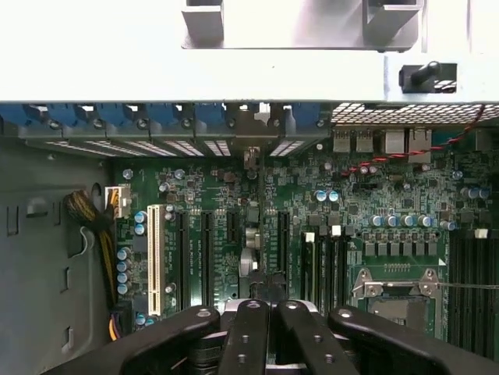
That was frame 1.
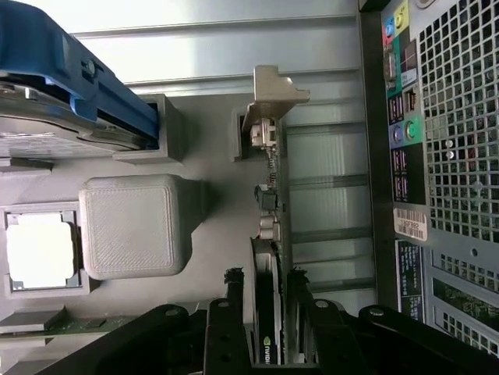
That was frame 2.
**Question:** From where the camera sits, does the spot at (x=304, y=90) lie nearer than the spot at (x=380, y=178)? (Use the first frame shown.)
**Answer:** Yes

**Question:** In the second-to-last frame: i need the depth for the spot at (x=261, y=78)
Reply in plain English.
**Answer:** Roughly 9.9 centimeters from the viewpoint.

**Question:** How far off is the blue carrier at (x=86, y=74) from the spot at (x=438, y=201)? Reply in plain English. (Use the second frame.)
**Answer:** roughly 17.7 centimeters

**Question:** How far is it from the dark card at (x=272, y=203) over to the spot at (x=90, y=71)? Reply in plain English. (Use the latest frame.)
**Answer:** 9.5 centimeters or so.

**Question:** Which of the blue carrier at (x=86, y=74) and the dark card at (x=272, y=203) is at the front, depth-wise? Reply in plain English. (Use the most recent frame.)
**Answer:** Closer: the blue carrier

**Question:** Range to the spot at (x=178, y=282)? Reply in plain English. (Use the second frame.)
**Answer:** 22.5 centimeters from the camera.

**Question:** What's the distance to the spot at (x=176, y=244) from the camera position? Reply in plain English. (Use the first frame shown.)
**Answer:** About 24.8 centimeters from the camera.

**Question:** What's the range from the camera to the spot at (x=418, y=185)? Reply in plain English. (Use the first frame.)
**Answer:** The camera is 25.2 centimeters from the spot at (x=418, y=185).

